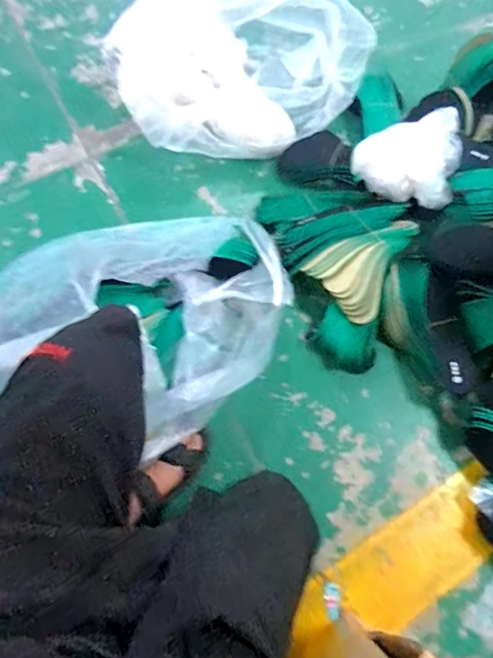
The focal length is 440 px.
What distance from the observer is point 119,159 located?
1.08 meters

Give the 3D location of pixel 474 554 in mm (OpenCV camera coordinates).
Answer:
(378, 366, 746)

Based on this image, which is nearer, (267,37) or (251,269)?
(251,269)

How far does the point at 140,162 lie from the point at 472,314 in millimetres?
836

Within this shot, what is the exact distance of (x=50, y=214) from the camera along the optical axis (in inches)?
40.99

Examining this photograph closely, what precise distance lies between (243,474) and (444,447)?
369mm

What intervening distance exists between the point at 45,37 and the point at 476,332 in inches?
59.09

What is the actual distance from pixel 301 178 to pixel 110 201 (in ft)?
1.50

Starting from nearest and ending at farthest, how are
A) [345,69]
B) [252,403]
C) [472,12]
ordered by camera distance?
[252,403] < [345,69] < [472,12]

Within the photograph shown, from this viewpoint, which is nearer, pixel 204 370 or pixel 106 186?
pixel 204 370

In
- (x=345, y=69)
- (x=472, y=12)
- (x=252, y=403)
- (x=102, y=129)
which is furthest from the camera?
(x=472, y=12)

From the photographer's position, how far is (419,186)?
2.657ft

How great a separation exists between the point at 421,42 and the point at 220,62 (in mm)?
659

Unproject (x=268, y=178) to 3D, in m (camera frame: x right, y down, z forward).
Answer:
(0.056, -0.374, 1.050)

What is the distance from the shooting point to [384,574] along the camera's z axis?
2.482 ft

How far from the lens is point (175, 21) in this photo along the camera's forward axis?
1008mm

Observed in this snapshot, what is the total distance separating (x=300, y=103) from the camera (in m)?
1.07

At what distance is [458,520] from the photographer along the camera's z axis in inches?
30.35

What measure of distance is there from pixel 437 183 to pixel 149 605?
804mm

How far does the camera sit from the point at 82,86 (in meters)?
1.22

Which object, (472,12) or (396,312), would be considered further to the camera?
(472,12)

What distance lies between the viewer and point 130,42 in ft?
3.43

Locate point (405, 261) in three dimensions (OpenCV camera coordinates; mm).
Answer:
(319, -137, 847)
